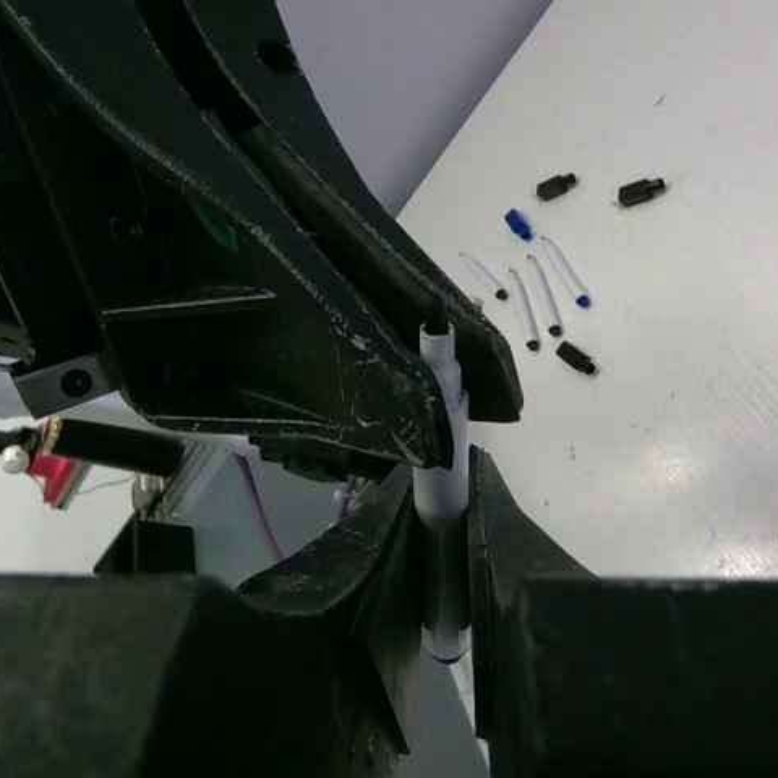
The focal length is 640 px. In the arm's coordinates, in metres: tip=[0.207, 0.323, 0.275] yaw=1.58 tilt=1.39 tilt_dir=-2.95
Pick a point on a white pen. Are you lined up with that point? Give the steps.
White pen: at (568, 276)
Going straight down, the gripper lands at: (448, 465)
Gap right in the picture ≈ -0.139 m (measured in the arm's xy plane; from this camera angle, the point appears right of the landing spot)
Gap up in the picture ≈ 0.249 m
Picture right, in the arm's axes = (cos(yaw), sin(yaw)) = (cos(1.58), sin(1.58)) = (-0.009, 1.000)
Picture up, in the arm's axes = (-sin(yaw), cos(yaw)) = (-1.000, -0.009)
Move = gap right * picture right + gap up * picture up = -0.139 * (-0.009, 1.000) + 0.249 * (-1.000, -0.009) = (-0.248, -0.141) m
Target = tip + move = (0.207, 0.323) + (-0.248, -0.141) = (-0.041, 0.182) m
Distance to move = sqrt((-0.248)^2 + (-0.141)^2) = 0.285 m
Lined up (within 0.02 m)? 0.285 >= 0.02, so no
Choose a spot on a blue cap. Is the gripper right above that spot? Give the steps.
Blue cap: at (517, 222)
Going straight down, the gripper lands at: (448, 465)
Gap right in the picture ≈ -0.178 m (measured in the arm's xy plane; from this camera angle, the point appears right of the landing spot)
Gap up in the picture ≈ 0.319 m
Picture right, in the arm's axes = (cos(yaw), sin(yaw)) = (cos(1.58), sin(1.58)) = (-0.009, 1.000)
Picture up, in the arm's axes = (-sin(yaw), cos(yaw)) = (-1.000, -0.009)
Move = gap right * picture right + gap up * picture up = -0.178 * (-0.009, 1.000) + 0.319 * (-1.000, -0.009) = (-0.317, -0.181) m
Target = tip + move = (0.207, 0.323) + (-0.317, -0.181) = (-0.110, 0.142) m
Distance to move = sqrt((-0.317)^2 + (-0.181)^2) = 0.365 m
Lined up (within 0.02 m)? 0.365 >= 0.02, so no
